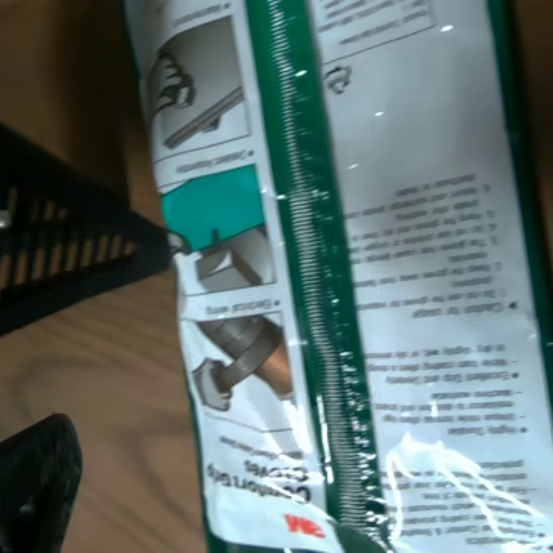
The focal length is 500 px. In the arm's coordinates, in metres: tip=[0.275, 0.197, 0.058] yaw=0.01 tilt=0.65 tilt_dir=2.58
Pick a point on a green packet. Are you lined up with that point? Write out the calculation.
Green packet: pixel (380, 386)
Going straight down, the gripper lands at: (429, 381)
Gap right in the picture: about -0.015 m
Gap up in the picture: about -0.003 m
Picture right, in the arm's axes = (cos(yaw), sin(yaw)) = (cos(0.01), sin(0.01)) = (1.000, 0.010)
Picture up, in the arm's axes = (-sin(yaw), cos(yaw)) = (-0.010, 1.000)
Move = gap right * picture right + gap up * picture up = -0.015 * (1.000, 0.010) + (-0.003) * (-0.010, 1.000) = (-0.015, -0.003) m
New position = tip + move = (0.275, 0.197) + (-0.015, -0.003) = (0.260, 0.194) m
Length of the move = sqrt((-0.015)^2 + (-0.003)^2) = 0.015 m
Lined up (within 0.02 m)? 0.015 < 0.02, so yes
